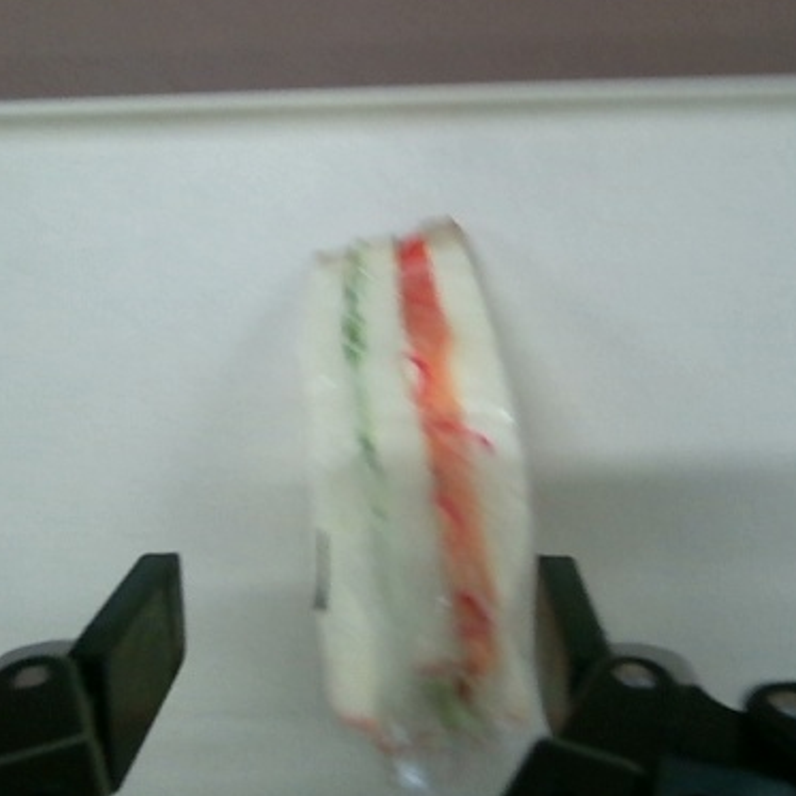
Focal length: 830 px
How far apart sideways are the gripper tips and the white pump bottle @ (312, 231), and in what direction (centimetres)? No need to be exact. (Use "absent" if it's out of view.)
absent
Point to the tray. (Use "absent" if it's out of view.)
(762, 329)
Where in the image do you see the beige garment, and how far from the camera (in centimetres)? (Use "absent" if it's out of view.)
absent
